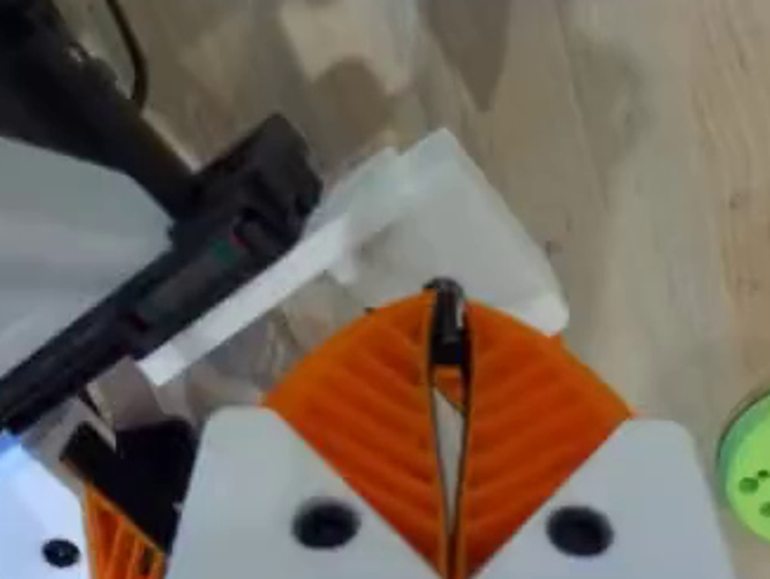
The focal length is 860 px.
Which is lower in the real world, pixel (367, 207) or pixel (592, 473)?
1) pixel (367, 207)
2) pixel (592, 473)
1) pixel (367, 207)
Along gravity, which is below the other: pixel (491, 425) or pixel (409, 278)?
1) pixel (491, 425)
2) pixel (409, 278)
2) pixel (409, 278)
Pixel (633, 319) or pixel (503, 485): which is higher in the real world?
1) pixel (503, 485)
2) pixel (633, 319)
1) pixel (503, 485)
